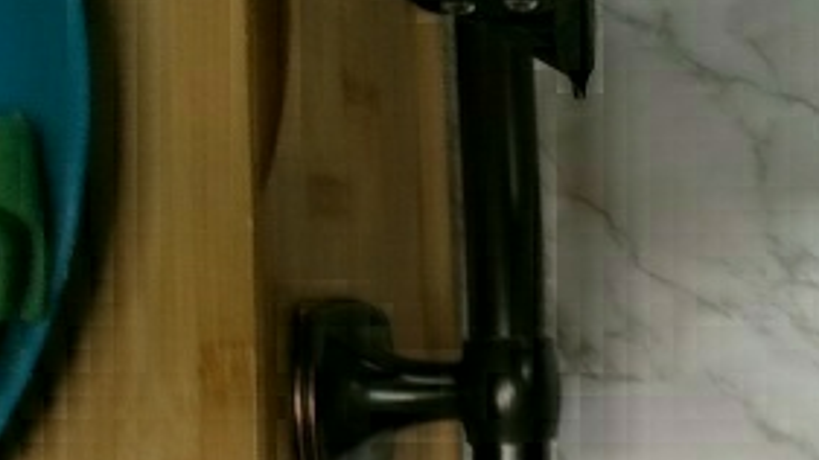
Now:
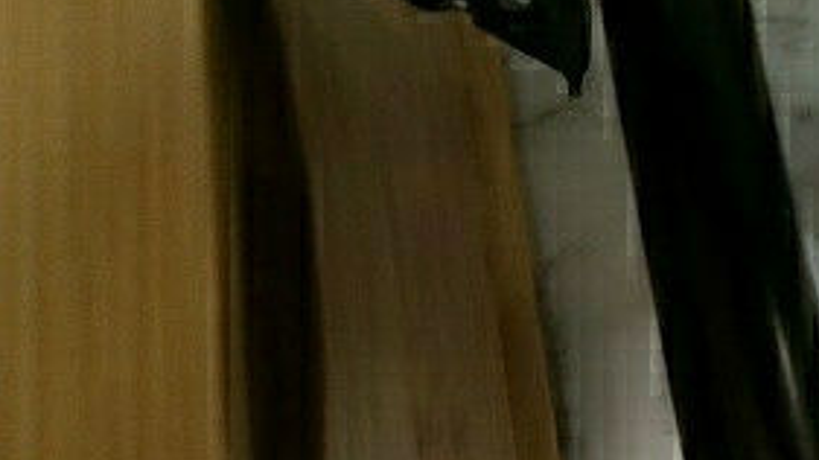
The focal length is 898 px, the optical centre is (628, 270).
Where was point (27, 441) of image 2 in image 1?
[171, 26]
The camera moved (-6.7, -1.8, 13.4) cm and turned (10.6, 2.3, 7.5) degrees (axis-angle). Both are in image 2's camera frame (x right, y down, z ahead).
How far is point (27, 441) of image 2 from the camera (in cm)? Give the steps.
In image 1: (171, 26)
Lens distortion: small
With the camera's turn undone = (171, 26) rotated by (-10.6, -2.3, -7.5) degrees = (120, 257)
Shift in y = 257 - 441 = -184 px
Pixels from centre = 257 - 270 = -13 px
Depth = (focal length · move down - pixels from centre · move ahead) / shift = (898 · (-1.8) - (-13) · 13.4) / (-184) = (-1616.4 - (-174.2)) / (-184) = -1442.2 / (-184) = 7.8 cm
